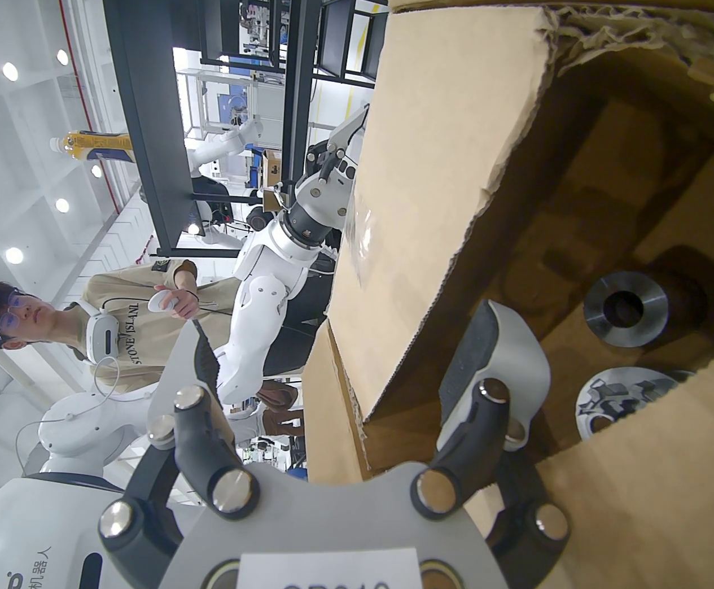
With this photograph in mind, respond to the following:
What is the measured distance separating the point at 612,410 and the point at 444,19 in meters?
0.183

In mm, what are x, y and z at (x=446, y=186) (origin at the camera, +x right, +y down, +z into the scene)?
(31, -38, 95)

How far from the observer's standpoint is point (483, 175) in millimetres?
79

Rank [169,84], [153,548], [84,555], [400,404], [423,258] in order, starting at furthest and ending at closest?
[169,84], [84,555], [400,404], [423,258], [153,548]

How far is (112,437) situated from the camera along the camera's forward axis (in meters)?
0.453

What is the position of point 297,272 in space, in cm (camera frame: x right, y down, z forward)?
(-8.8, -3.0, 39.4)

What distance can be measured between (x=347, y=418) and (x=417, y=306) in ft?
0.430

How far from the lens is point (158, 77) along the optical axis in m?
0.546

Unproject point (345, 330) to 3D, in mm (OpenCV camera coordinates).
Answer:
(-10, 30, 224)

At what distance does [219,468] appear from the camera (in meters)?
0.061

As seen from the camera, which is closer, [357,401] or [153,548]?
[153,548]

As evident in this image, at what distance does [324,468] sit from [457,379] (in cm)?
19.5

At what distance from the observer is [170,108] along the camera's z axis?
63.1 cm

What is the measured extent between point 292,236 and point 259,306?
0.120 m

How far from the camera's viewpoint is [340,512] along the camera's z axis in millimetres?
56

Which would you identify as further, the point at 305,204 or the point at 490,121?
the point at 305,204

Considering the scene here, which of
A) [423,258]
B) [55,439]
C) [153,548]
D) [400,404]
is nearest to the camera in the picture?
[153,548]

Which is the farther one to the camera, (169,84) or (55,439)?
(169,84)

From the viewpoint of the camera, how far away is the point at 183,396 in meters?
0.075

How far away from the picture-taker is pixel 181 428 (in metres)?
0.068

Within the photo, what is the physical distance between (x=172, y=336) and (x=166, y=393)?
32.49 inches

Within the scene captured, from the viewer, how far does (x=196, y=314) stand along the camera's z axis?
765mm

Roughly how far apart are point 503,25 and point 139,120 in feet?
2.202
